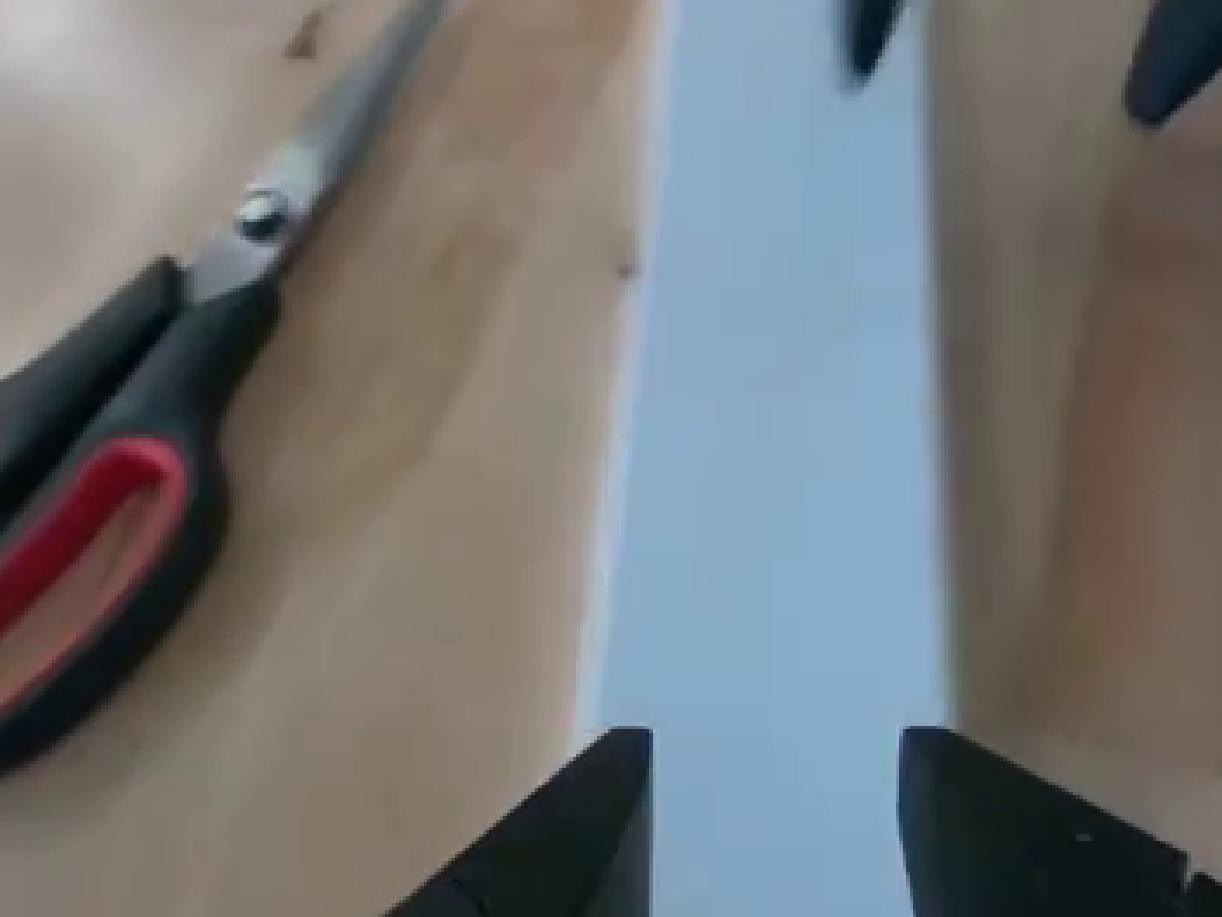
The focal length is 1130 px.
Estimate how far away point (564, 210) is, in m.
0.217
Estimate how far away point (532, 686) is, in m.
0.170
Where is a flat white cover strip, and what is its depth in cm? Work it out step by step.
Location: (758, 474)
Edges: (614, 584), (937, 572)
Apparent size = √((937 - 614)² + (584 - 572)²) = 323 px
Real size ≈ 5.0 cm
Distance = focal length × real size / apparent size = 1130 × 5.0 / 323 = 17.5 cm
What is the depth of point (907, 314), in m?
0.197
